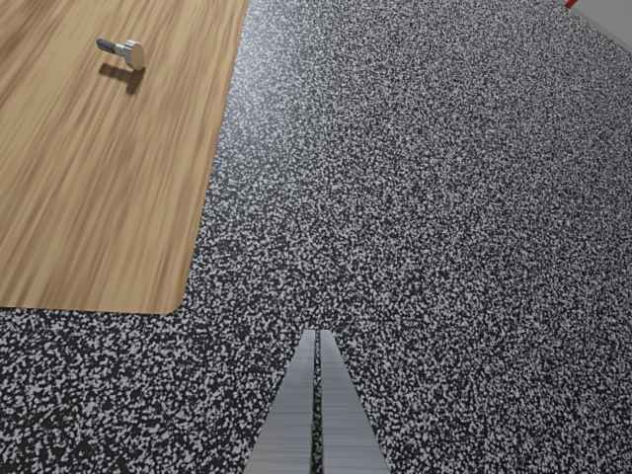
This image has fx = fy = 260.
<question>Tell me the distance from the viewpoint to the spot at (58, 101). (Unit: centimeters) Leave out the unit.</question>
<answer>18.3</answer>
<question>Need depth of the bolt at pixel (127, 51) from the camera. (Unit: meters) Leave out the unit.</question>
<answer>0.194</answer>
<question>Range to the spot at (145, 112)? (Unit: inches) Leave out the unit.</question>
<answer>7.8</answer>
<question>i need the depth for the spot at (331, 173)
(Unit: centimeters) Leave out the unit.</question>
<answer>22.0</answer>
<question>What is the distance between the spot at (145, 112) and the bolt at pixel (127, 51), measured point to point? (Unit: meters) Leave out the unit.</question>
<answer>0.045</answer>
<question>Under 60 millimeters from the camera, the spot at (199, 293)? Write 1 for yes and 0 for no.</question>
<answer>0</answer>
